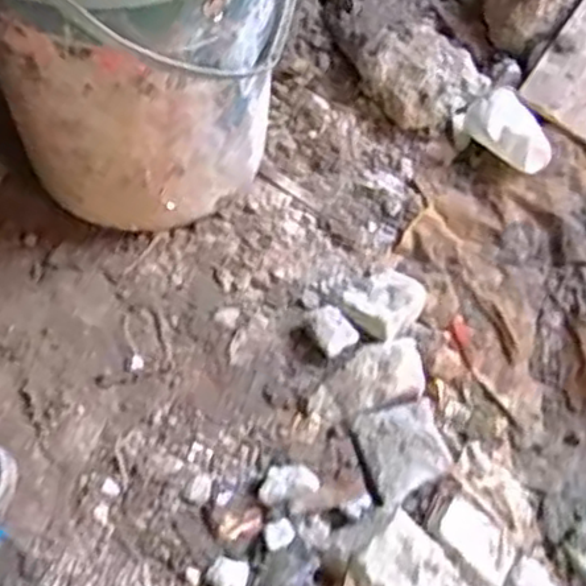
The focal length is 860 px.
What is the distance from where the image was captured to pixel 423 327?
0.858m

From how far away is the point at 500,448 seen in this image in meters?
0.815

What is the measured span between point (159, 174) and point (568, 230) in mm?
437

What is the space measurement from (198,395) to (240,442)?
63mm

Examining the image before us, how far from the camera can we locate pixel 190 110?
0.779 meters

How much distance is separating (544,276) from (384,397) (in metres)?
0.236

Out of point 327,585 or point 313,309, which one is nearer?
point 327,585

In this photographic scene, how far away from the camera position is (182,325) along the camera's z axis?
0.877 m

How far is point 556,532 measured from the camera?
2.574ft

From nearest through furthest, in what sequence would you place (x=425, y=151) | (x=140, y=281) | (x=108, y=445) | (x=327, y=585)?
1. (x=327, y=585)
2. (x=108, y=445)
3. (x=140, y=281)
4. (x=425, y=151)

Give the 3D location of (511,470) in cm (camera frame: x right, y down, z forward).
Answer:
(20.5, 16.6, 80.6)

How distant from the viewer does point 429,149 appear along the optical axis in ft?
3.284

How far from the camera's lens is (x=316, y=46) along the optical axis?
107.6 cm

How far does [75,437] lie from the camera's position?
82.4cm

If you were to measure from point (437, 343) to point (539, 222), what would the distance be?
7.35 inches

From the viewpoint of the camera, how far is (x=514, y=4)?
1021mm

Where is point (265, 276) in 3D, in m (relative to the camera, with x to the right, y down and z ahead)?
(-0.028, -0.018, 0.900)

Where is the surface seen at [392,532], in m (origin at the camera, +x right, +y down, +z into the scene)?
(0.085, 0.201, 0.736)

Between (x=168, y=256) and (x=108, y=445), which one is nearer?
(x=108, y=445)

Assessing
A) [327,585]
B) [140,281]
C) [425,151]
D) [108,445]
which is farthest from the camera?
[425,151]

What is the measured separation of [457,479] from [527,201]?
32.2 centimetres

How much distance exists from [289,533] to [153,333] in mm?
244

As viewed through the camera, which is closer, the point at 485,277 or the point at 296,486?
the point at 296,486
